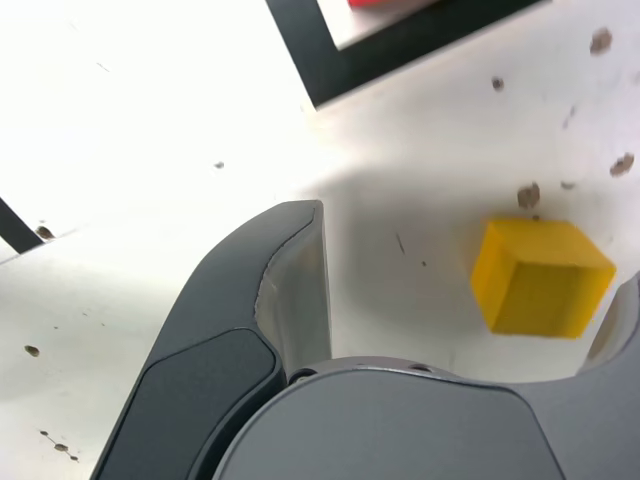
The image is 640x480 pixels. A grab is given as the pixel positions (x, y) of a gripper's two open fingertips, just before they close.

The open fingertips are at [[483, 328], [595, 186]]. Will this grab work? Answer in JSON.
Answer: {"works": true}

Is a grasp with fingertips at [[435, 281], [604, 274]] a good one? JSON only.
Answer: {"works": true}

